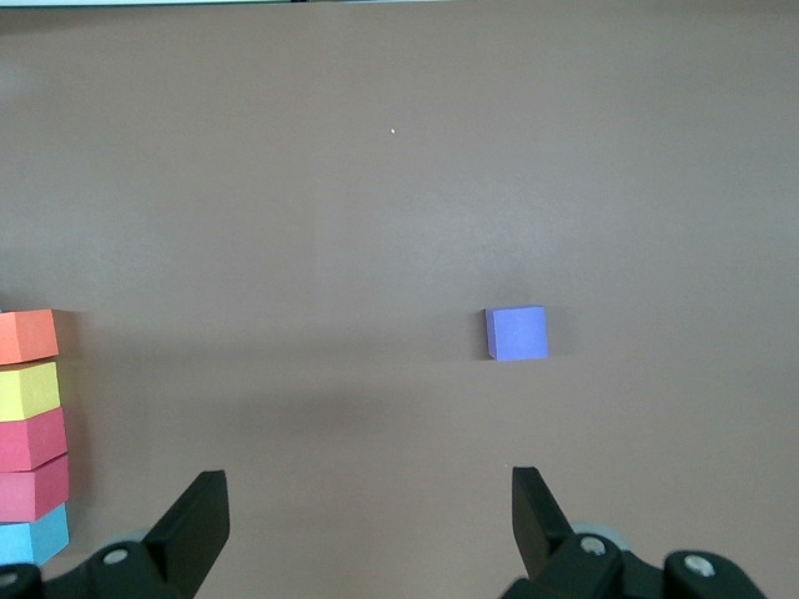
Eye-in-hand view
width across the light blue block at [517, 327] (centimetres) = 6.6
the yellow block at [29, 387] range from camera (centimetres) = 57.7
